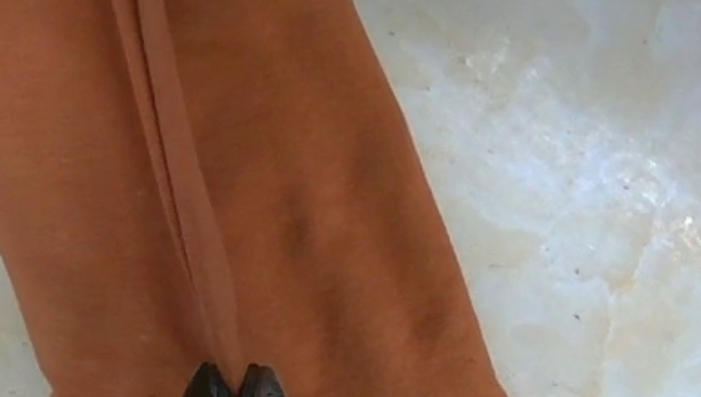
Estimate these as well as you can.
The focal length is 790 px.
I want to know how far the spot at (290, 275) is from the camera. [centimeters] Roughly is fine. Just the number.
18
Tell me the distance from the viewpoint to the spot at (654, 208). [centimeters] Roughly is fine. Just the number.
19
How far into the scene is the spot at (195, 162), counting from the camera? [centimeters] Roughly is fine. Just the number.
18
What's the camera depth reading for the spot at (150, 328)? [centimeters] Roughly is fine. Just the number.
18
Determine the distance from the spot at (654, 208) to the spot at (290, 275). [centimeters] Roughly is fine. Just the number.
9
